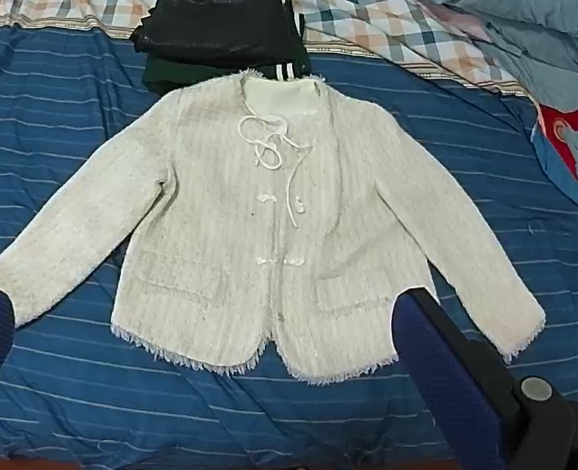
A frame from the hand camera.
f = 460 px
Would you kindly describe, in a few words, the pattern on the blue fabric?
Thin pale stripes
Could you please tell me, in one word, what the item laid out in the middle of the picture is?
Jacket
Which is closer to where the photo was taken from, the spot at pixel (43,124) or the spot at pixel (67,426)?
the spot at pixel (67,426)
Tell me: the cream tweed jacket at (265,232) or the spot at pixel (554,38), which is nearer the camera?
the cream tweed jacket at (265,232)
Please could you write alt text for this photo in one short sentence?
A cream jacket with frayed edges lies spread out on blue striped fabric, with dark folded clothes above it.
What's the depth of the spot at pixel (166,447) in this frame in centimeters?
77.9 cm
